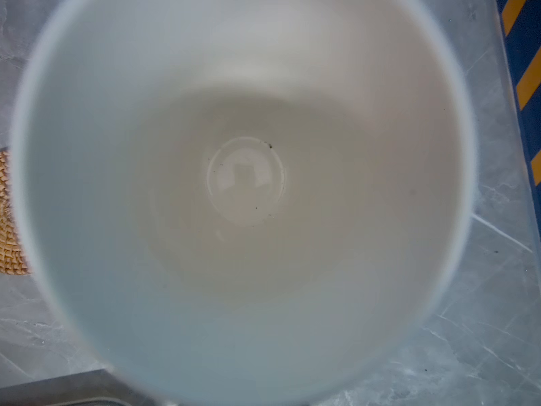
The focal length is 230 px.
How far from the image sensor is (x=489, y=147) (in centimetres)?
24.0

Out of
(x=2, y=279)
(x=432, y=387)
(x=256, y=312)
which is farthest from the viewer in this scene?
(x=432, y=387)

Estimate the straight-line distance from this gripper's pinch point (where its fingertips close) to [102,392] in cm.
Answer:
21.1

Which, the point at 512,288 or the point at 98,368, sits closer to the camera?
the point at 98,368

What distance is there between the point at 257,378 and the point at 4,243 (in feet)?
0.876

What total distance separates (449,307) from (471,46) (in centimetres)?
23.6

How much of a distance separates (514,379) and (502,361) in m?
0.020

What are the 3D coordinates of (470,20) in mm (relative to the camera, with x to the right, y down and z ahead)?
(193, -166, 237)

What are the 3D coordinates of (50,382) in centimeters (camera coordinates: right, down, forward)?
(-20.2, 15.5, 19.4)

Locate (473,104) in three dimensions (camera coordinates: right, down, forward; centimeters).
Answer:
(19.4, -8.9, 23.8)

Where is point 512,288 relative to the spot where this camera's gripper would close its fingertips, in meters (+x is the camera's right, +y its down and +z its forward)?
(0.237, 0.027, 0.147)

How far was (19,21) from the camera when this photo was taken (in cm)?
18.9

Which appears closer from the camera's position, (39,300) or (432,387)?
(39,300)

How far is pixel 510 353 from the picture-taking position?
242 mm

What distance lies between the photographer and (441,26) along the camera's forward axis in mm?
234

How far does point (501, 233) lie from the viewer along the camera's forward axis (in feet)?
0.790

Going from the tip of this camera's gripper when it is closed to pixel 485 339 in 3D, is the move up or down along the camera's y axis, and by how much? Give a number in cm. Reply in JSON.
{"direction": "down", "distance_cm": 7.2}

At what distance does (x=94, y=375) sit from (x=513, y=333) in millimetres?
392

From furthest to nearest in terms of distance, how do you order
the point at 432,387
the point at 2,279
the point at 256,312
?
the point at 432,387 > the point at 2,279 > the point at 256,312

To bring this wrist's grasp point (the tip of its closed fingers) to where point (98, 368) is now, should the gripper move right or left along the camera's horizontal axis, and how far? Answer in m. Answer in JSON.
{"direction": "left", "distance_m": 0.148}

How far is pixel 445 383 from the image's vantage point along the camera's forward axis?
0.235 m

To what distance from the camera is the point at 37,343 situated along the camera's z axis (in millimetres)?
193

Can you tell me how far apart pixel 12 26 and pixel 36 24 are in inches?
0.90

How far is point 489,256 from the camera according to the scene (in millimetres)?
239

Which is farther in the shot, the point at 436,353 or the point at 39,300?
the point at 436,353

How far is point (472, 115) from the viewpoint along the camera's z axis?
0.781 feet

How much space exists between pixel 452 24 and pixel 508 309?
260 millimetres
